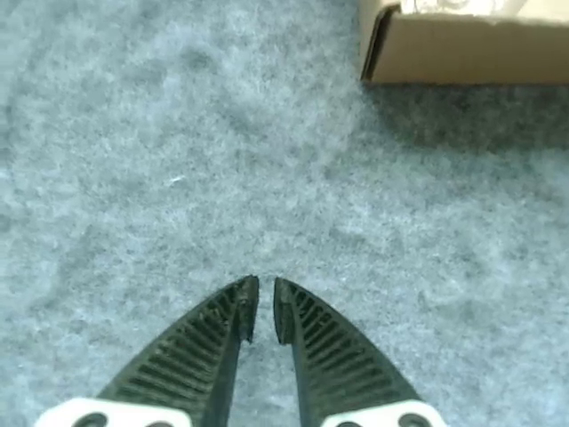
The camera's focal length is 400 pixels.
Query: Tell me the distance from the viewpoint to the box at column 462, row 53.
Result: Approximately 123 mm.
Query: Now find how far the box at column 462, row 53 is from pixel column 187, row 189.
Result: I'd say 99 mm.
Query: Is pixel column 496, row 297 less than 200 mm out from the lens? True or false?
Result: True.
